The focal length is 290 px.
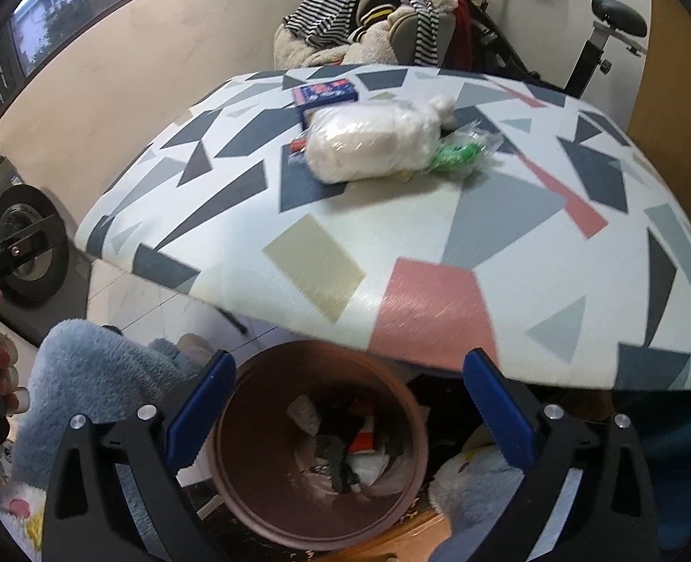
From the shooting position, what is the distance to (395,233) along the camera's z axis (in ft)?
0.69

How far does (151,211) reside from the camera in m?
0.29

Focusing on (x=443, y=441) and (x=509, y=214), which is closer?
(x=509, y=214)

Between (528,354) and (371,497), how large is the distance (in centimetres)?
42.0

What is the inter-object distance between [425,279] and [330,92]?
27.6 centimetres

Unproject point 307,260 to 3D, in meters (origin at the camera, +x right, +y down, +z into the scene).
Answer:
(-0.028, -0.015, 0.208)

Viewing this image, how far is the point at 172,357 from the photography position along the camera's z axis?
454 millimetres

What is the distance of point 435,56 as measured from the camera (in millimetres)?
582

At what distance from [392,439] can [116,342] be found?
46.4 cm

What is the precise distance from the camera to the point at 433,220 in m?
0.21

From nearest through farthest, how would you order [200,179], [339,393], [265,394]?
[200,179], [265,394], [339,393]

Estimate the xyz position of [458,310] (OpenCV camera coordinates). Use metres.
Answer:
(0.071, 0.019, 0.170)

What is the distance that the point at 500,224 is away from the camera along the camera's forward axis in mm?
200

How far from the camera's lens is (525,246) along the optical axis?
0.19m

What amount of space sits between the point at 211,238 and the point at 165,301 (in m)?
0.79

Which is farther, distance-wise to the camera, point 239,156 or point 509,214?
point 239,156

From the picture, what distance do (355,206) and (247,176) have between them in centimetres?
13.9

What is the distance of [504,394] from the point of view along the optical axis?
7.4cm

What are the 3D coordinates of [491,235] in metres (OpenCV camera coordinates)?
(0.112, -0.034, 0.196)

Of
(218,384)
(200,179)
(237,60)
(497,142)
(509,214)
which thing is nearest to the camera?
(218,384)

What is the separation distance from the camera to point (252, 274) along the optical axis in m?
0.21

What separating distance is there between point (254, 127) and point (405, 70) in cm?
33.1
